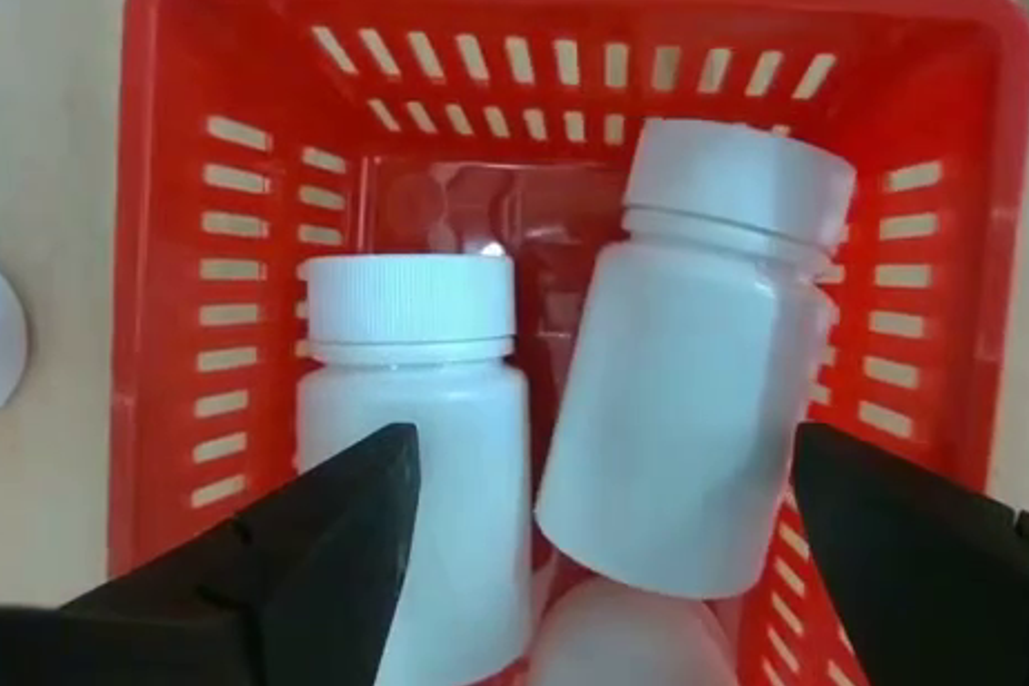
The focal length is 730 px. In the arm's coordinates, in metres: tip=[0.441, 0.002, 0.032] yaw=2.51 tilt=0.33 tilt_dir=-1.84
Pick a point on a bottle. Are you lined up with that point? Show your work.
Bottle: pixel (704, 321)
Spot straight below the gripper: (624, 460)
Error right in the image ~ 0.011 m
Error up in the image ~ 0.020 m
Image right, in the arm's axes = (cos(yaw), sin(yaw)) = (cos(2.51), sin(2.51)) = (-0.807, 0.590)
Image up, in the arm's axes = (-sin(yaw), cos(yaw)) = (-0.590, -0.807)
Move = error right * image right + error up * image up = 0.011 * (-0.807, 0.590) + 0.020 * (-0.590, -0.807) = (-0.021, -0.010) m
Target = tip + move = (0.441, 0.002) + (-0.021, -0.010) = (0.420, -0.008) m
Length of the move = sqrt((-0.021)**2 + (-0.010)**2) = 0.023 m
Lined up (within 0.02 m)? 0.023 >= 0.02, so no
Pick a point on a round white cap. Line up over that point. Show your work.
Round white cap: pixel (724, 172)
Spot straight below the gripper: (624, 460)
Error right in the image ~ 0.013 m
Error up in the image ~ 0.042 m
Image right, in the arm's axes = (cos(yaw), sin(yaw)) = (cos(2.51), sin(2.51)) = (-0.807, 0.590)
Image up, in the arm's axes = (-sin(yaw), cos(yaw)) = (-0.590, -0.807)
Move = error right * image right + error up * image up = 0.013 * (-0.807, 0.590) + 0.042 * (-0.590, -0.807) = (-0.035, -0.026) m
Target = tip + move = (0.441, 0.002) + (-0.035, -0.026) = (0.406, -0.024) m
Length of the move = sqrt((-0.035)**2 + (-0.026)**2) = 0.044 m
Lined up before the move (within 0.02 m)? 0.044 >= 0.02, so no
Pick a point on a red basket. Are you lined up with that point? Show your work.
Red basket: pixel (388, 105)
Spot straight below the gripper: (624, 460)
Error right in the image ~ -0.043 m
Error up in the image ~ 0.058 m
Image right, in the arm's axes = (cos(yaw), sin(yaw)) = (cos(2.51), sin(2.51)) = (-0.807, 0.590)
Image up, in the arm's axes = (-sin(yaw), cos(yaw)) = (-0.590, -0.807)
Move = error right * image right + error up * image up = -0.043 * (-0.807, 0.590) + 0.058 * (-0.590, -0.807) = (0.000, -0.072) m
Target = tip + move = (0.441, 0.002) + (0.000, -0.072) = (0.441, -0.070) m
Length of the move = sqrt(0.000**2 + (-0.072)**2) = 0.072 m
Lined up (within 0.02 m)? 0.072 >= 0.02, so no
